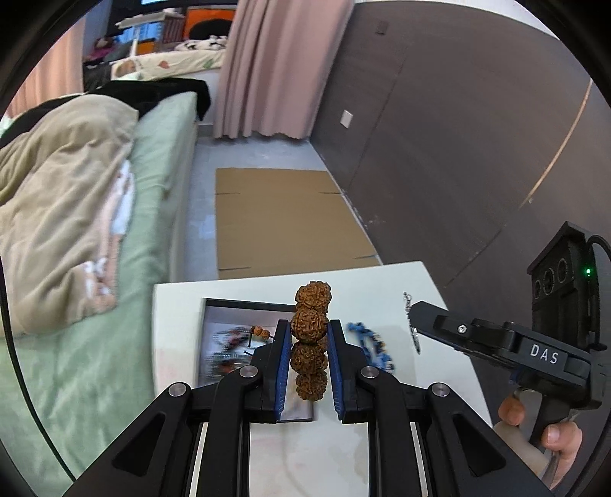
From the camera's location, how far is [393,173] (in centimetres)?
89.5

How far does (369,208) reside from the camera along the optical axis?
3.550 ft

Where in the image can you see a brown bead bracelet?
(310, 332)

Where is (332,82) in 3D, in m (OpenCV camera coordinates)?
(0.164, -1.200, 1.187)

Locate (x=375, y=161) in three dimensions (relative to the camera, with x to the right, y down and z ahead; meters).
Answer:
(0.318, -0.483, 0.982)

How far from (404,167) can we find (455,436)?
3.175 feet

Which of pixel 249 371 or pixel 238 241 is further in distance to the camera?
pixel 238 241

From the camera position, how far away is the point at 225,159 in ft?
4.064

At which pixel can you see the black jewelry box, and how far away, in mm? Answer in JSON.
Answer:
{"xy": [244, 340], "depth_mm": 251}

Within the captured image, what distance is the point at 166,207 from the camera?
433 millimetres

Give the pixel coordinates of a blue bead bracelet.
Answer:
(372, 344)

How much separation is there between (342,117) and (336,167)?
317 millimetres

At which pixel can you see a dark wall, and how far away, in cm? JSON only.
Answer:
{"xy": [458, 133], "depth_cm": 56.5}

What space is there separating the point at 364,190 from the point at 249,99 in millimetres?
905

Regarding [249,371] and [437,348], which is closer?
[249,371]

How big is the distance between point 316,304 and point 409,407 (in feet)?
0.245

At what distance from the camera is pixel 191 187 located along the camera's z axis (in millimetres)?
1028

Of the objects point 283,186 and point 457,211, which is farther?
point 283,186

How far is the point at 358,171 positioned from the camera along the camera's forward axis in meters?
1.125

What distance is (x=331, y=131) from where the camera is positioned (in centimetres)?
130.2

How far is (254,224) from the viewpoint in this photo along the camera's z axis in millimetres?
980
